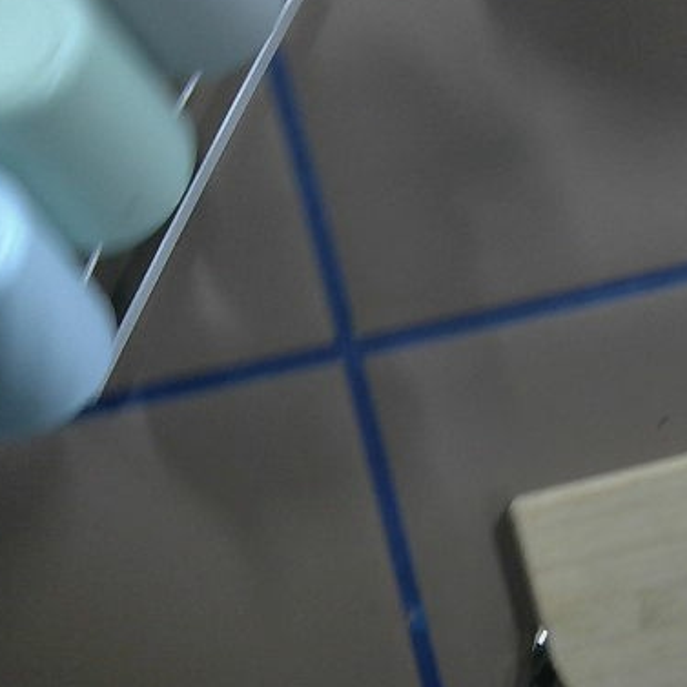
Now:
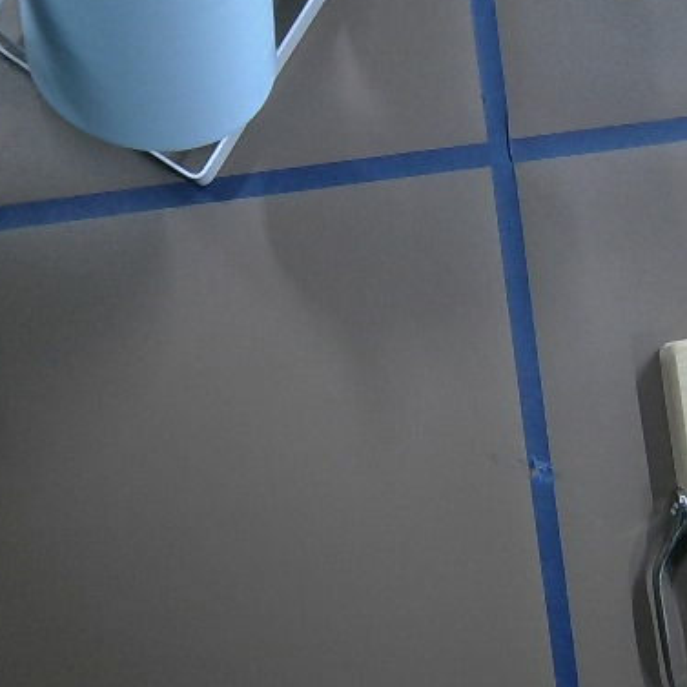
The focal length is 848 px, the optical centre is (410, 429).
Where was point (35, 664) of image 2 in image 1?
out of view
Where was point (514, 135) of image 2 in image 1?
[359, 333]
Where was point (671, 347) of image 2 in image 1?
[517, 504]
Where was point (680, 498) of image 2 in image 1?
[538, 637]
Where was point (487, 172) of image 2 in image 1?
[339, 365]
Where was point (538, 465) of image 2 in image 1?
[412, 613]
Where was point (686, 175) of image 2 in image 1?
[518, 349]
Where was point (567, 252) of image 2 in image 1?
[418, 426]
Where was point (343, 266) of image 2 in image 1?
[221, 459]
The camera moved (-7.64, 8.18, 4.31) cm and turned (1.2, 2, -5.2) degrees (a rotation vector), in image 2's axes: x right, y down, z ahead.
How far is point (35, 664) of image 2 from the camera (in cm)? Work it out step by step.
In image 1: out of view, so can't triangulate
Estimated depth ≈ 35.9 cm
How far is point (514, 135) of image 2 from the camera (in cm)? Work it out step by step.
In image 1: (359, 333)
Lens distortion: small
Corrected for the turn = (359, 333) rotated by (-1.2, -2, 5.2) degrees = (338, 345)
Disparity in y = 345 - 135 = 210 px
Pixels from centre = 345 - 429 = -84 px
Depth = (focal length * move down - pixels from centre * move ahead) / disparity = (848 * 8.18 - (-84) * 4.31) / 210 = (6936.64 - (-362.04)) / 210 = 7298.68 / 210 = 34.8 cm
